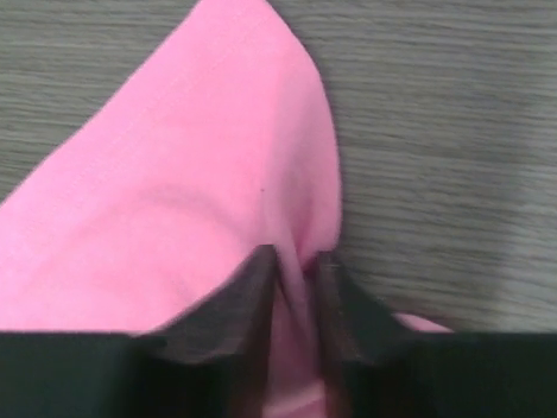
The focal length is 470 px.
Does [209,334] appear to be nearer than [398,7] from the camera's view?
Yes

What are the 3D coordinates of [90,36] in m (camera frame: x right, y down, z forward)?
(-0.071, -0.066, 0.179)

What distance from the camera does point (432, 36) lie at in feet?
0.477

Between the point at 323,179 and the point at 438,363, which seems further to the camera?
the point at 323,179

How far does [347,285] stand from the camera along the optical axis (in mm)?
108

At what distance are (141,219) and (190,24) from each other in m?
0.071

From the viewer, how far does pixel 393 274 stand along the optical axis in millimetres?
146

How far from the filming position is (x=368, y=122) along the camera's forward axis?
15.0 cm

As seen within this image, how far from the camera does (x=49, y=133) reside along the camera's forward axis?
18.3 cm

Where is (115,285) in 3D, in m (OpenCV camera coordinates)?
(-0.056, 0.026, 0.162)

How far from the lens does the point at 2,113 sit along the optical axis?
18.9 centimetres

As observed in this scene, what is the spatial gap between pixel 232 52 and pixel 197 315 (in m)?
0.100

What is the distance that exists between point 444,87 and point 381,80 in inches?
0.79

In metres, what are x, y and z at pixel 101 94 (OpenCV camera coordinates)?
(-0.066, -0.043, 0.177)

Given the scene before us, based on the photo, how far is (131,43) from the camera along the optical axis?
17.5cm

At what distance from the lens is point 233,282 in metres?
0.111

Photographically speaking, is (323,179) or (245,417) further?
(323,179)

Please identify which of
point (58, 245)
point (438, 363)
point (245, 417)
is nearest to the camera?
point (438, 363)

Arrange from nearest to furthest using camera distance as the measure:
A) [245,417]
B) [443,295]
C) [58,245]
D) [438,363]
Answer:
1. [438,363]
2. [245,417]
3. [443,295]
4. [58,245]

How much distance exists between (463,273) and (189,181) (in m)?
0.093

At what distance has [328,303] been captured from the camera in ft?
0.319

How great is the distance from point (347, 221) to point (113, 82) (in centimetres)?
10.2

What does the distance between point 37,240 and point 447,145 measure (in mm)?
147
